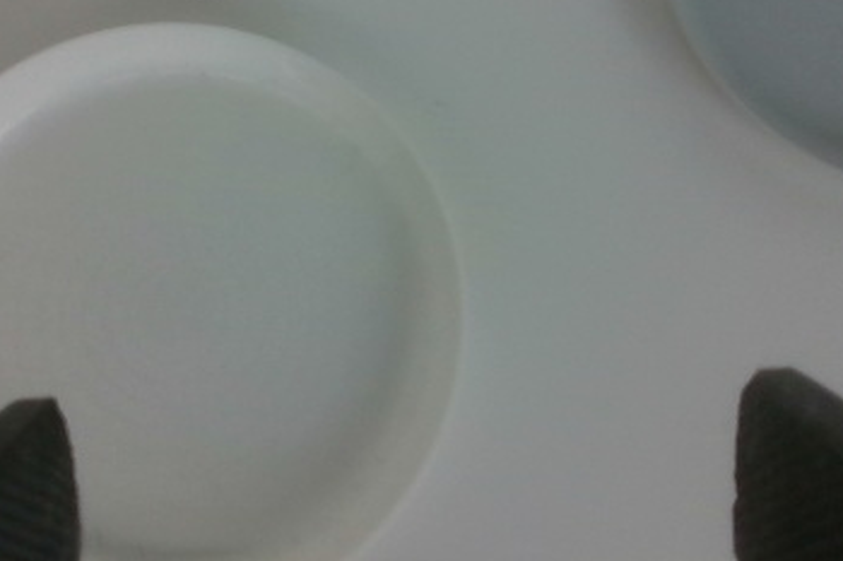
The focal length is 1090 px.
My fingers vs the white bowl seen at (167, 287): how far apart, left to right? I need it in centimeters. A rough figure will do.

left by 7

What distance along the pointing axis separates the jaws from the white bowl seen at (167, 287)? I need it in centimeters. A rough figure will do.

22

